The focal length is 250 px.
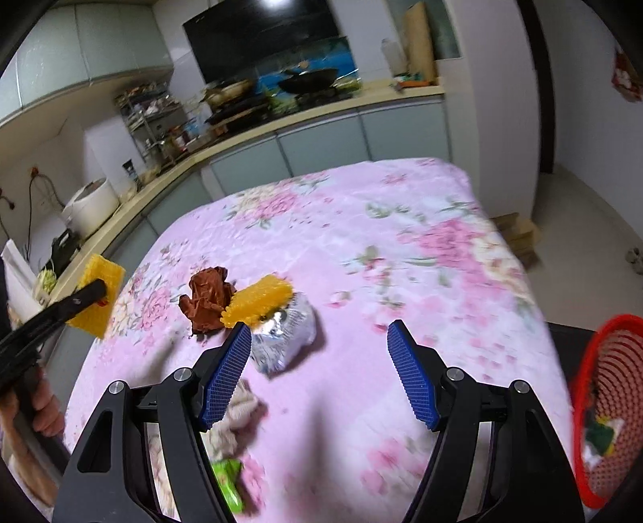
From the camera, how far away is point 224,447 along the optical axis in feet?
0.438

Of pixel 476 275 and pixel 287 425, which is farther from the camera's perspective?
pixel 476 275

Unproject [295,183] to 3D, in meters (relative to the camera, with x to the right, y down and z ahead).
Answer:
(-0.046, -0.159, 0.469)

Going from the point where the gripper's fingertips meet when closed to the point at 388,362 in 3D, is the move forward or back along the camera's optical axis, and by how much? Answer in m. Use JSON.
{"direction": "forward", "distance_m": 0.042}

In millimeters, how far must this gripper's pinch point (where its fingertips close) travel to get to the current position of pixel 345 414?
74

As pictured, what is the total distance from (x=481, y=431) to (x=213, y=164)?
4.158ft

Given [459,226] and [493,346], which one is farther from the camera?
[459,226]

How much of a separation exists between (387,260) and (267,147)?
952 mm

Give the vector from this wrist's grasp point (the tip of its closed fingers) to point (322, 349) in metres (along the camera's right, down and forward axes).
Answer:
(0.002, 0.035, 0.070)

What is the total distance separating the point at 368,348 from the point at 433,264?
10.1 cm

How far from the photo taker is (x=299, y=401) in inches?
6.69

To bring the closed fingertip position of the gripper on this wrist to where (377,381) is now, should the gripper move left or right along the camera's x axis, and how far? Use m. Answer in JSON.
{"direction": "right", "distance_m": 0.041}

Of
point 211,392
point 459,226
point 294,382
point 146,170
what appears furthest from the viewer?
point 146,170

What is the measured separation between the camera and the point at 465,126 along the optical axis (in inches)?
27.81

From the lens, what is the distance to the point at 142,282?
0.393m

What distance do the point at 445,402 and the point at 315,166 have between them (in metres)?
1.094

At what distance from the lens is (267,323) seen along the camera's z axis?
204 mm

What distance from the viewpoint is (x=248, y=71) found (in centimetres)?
114.1

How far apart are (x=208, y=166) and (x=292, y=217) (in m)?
0.930

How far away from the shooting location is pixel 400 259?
9.31 inches

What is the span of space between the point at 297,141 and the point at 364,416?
104.7cm

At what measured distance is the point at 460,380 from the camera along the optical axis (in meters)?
0.068

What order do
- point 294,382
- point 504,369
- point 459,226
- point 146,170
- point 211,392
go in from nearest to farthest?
1. point 211,392
2. point 504,369
3. point 294,382
4. point 459,226
5. point 146,170

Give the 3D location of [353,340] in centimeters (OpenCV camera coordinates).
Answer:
(2.8, 6.2, 19.6)

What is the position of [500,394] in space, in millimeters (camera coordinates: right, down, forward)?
(65, 47, 62)

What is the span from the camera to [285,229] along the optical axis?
1.180 feet

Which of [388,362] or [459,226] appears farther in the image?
[459,226]
